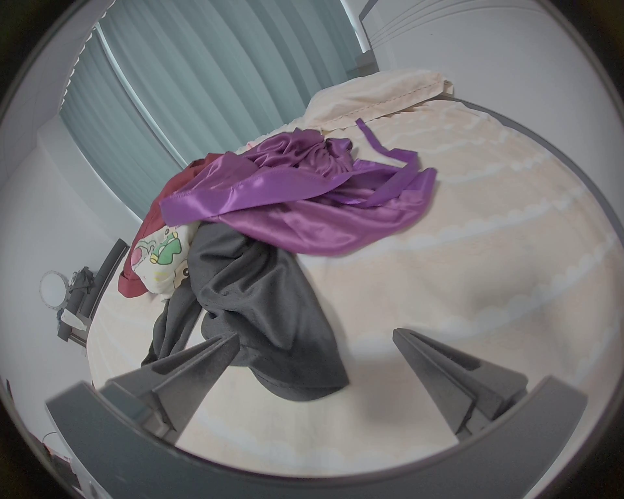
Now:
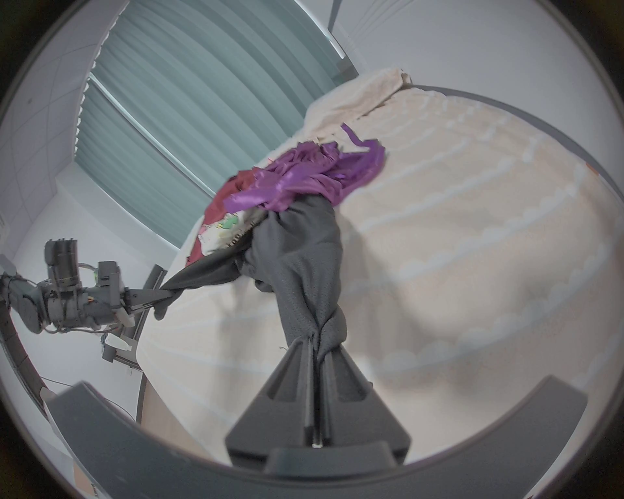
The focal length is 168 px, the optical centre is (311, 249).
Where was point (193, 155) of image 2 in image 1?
[177, 125]
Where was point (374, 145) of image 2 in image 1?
[413, 161]
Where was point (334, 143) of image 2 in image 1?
[348, 142]
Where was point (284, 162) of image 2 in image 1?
[268, 152]
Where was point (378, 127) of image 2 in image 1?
[411, 136]
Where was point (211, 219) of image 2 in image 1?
[156, 220]
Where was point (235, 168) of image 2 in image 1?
[219, 147]
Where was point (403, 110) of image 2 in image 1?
[444, 124]
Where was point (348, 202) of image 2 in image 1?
[370, 261]
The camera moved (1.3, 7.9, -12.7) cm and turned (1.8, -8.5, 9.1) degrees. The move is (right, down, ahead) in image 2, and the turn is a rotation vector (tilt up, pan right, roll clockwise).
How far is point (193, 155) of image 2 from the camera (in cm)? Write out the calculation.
Same point in image 1: (177, 125)
Lens distortion: too large to triangulate
Depth by eye ≈ 136.4 cm
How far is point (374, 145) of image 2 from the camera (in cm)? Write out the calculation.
Same point in image 1: (413, 161)
Lens distortion: too large to triangulate
Depth by eye ≈ 28.8 cm
